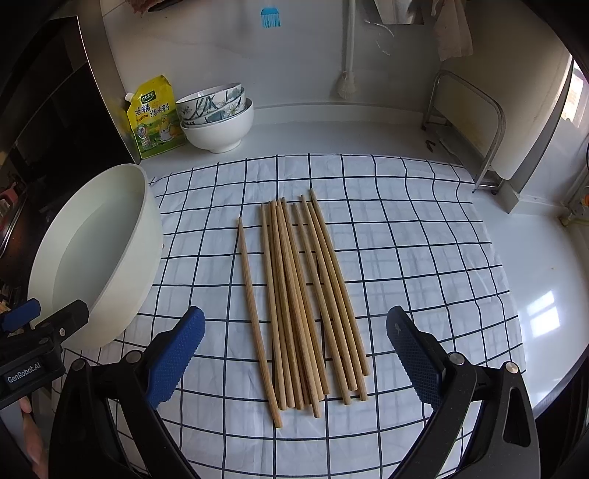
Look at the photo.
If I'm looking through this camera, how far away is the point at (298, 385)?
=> 17.4 cm.
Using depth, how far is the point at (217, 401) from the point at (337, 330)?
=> 13.3 cm.
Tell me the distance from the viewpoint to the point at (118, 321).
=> 17.9 cm.
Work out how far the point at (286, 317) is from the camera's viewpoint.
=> 20.6 cm.
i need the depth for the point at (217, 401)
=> 16.9 cm.
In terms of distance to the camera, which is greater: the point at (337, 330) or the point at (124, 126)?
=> The point at (124, 126).
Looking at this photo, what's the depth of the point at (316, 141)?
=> 37.8 cm.
